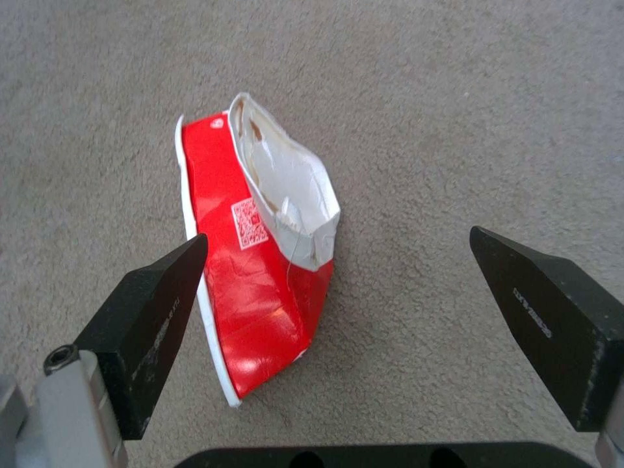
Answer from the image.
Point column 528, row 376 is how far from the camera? around 7.5 inches
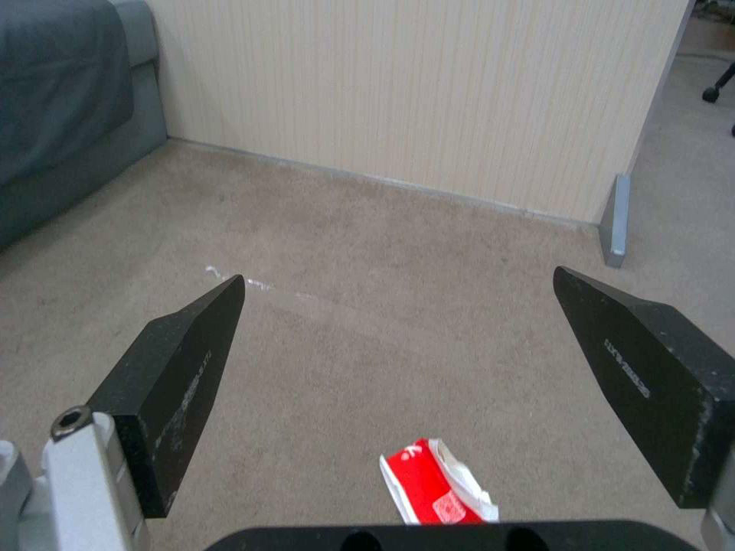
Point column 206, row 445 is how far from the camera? around 19.9 inches
